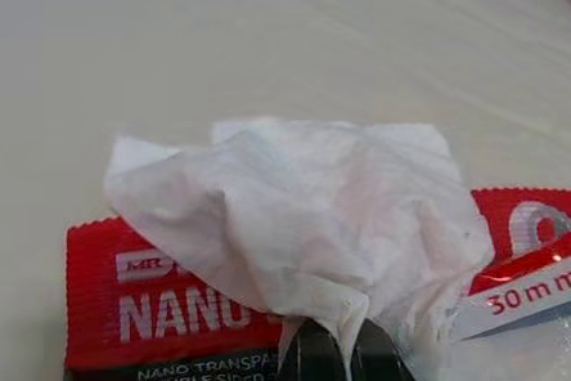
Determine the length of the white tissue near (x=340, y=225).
Roughly 76 mm.

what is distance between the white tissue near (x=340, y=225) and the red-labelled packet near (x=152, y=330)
Roughly 43 mm.

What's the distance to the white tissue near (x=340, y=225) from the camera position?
Depth: 106 mm.

